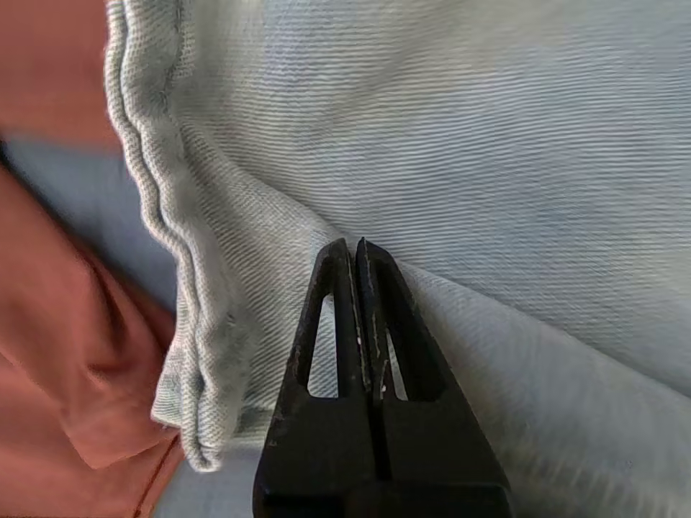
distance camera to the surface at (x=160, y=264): 19.6 centimetres.
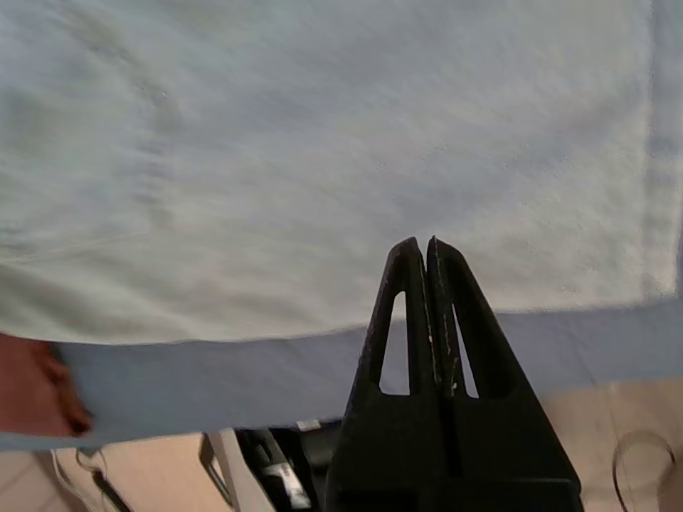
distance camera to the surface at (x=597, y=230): 22.2 centimetres.
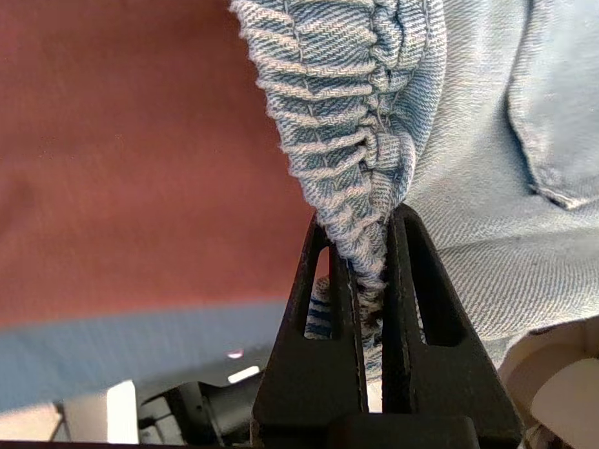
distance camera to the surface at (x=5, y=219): 17.2 centimetres.
